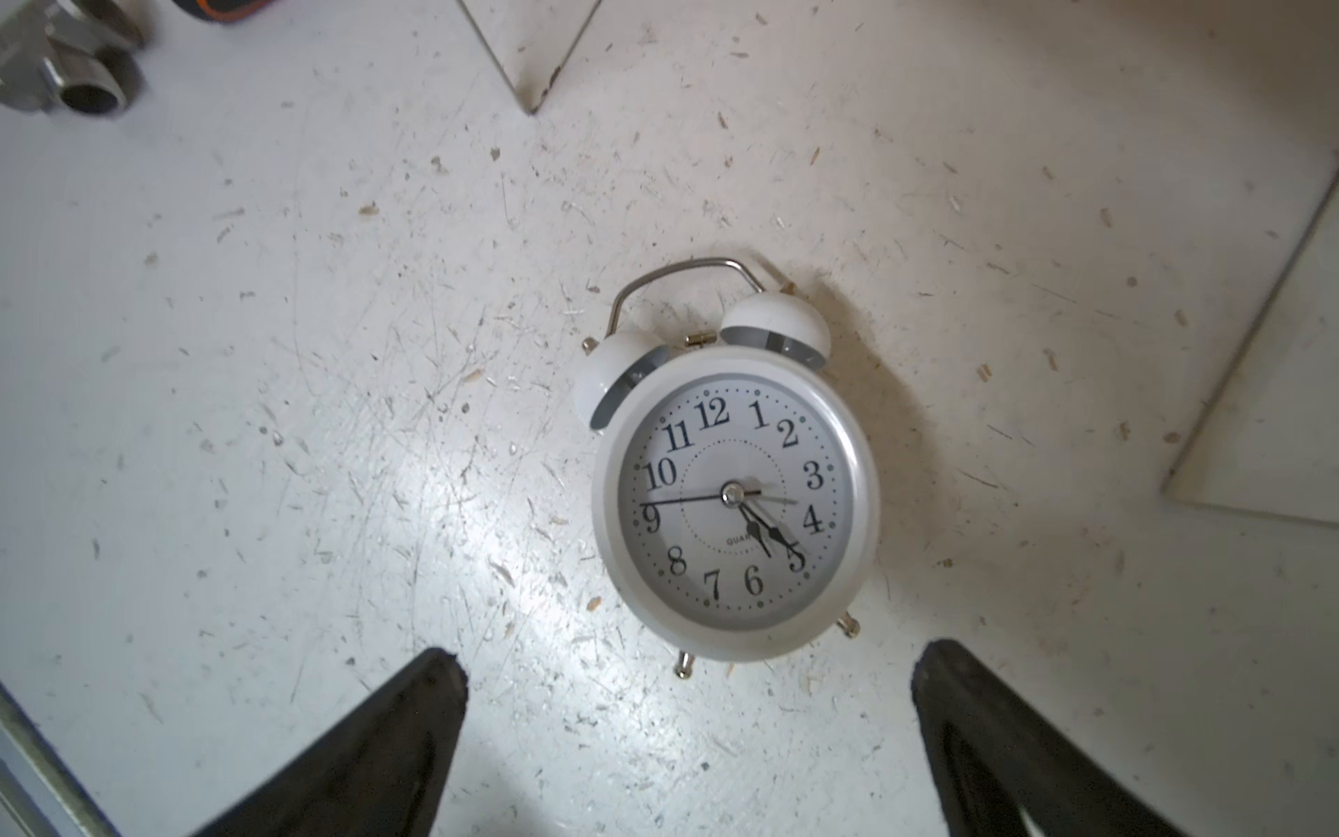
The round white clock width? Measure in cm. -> 7.9cm
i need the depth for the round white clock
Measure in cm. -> 13.8cm
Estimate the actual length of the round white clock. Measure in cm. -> 12.9cm
